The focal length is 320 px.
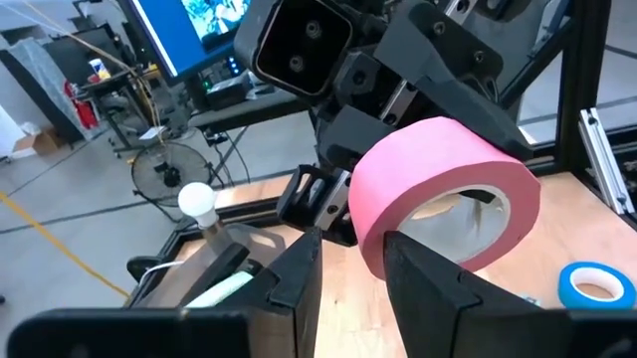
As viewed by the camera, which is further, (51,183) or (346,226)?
(51,183)

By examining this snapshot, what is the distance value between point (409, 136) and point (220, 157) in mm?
3218

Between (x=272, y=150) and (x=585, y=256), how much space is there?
2.785m

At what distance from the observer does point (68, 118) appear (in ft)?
14.990

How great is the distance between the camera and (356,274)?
468mm

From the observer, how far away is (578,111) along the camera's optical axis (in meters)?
0.463

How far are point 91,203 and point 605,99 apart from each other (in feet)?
14.938

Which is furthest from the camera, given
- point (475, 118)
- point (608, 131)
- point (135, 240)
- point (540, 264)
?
point (135, 240)

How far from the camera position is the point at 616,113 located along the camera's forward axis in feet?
6.688

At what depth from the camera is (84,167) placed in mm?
4502

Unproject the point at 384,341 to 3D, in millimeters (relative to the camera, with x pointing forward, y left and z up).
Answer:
(374, -74, -186)

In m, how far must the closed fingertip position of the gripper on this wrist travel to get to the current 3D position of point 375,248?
0.010

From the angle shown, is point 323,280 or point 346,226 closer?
point 346,226

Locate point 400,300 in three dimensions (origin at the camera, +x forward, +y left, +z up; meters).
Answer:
(0.090, -0.022, -0.033)

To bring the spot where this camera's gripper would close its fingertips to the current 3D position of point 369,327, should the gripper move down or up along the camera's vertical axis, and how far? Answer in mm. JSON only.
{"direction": "down", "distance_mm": 159}

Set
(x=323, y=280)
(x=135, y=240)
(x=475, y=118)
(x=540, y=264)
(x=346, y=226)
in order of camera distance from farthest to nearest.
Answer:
(x=135, y=240) > (x=323, y=280) > (x=540, y=264) > (x=346, y=226) > (x=475, y=118)

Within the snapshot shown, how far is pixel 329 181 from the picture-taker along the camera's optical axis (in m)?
0.194

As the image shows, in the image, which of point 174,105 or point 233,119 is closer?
point 233,119

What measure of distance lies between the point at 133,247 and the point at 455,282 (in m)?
2.758

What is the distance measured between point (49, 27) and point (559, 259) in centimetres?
562.9

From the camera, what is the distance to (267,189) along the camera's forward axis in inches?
29.27

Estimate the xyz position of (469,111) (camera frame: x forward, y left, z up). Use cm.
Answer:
(10.6, -4.9, 2.3)

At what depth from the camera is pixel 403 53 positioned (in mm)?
135

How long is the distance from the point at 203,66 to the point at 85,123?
4.945 meters

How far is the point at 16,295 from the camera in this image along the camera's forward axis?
2300mm

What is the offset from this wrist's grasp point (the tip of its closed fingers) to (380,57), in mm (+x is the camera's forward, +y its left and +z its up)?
(31, -16, 74)

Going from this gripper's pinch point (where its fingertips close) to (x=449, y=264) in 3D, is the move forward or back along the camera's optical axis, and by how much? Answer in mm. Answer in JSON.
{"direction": "back", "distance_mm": 31}
